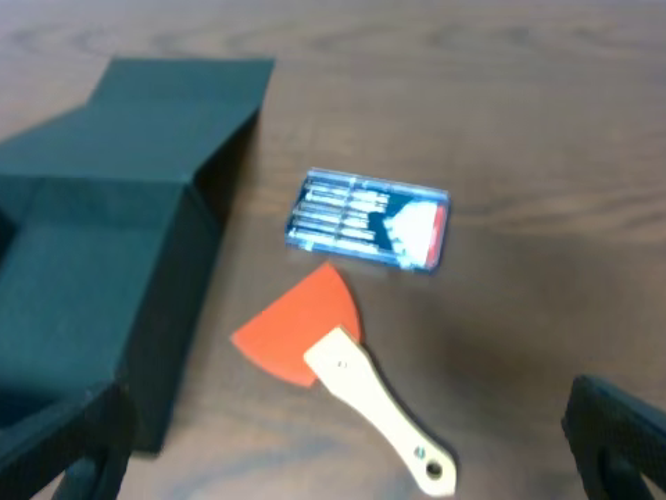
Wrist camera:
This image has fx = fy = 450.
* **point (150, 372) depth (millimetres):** 291
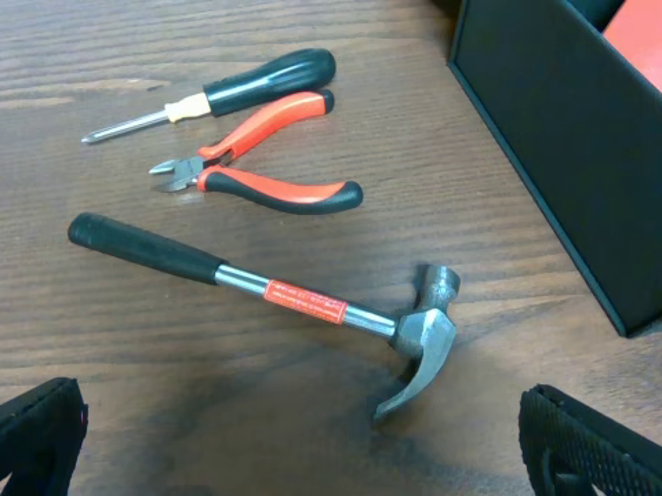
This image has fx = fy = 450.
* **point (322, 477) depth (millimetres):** 163
